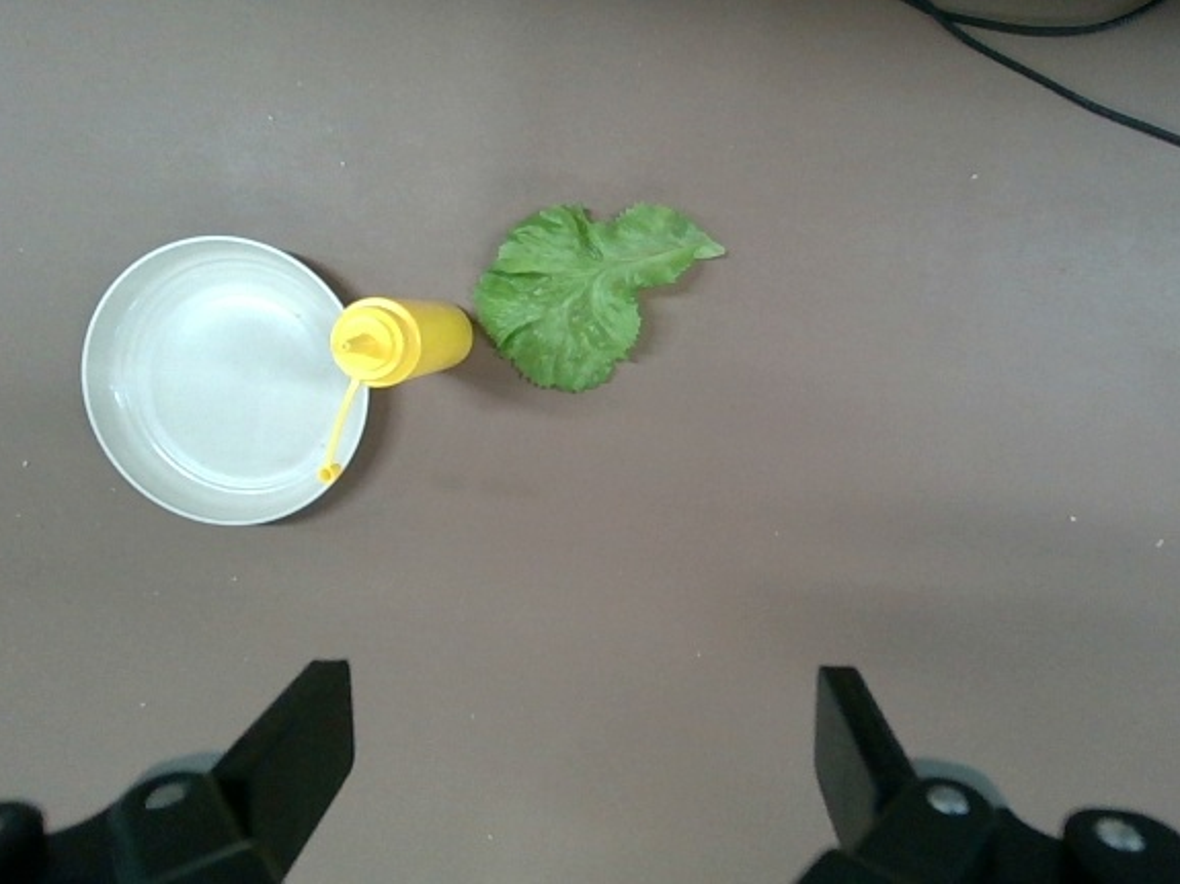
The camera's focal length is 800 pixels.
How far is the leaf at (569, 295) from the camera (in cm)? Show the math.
True size ≈ 14.1 cm
Opposite edges: (512, 358), (652, 205)
Size in pixels = √((652 − 512)² + (358 − 205)²) = 207 px
Distance = focal length × true size / size in pixels = 800 × 14.1 / 207 = 54.5 cm
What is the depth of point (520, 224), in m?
0.53
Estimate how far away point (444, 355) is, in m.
0.48
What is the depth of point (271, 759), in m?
0.12
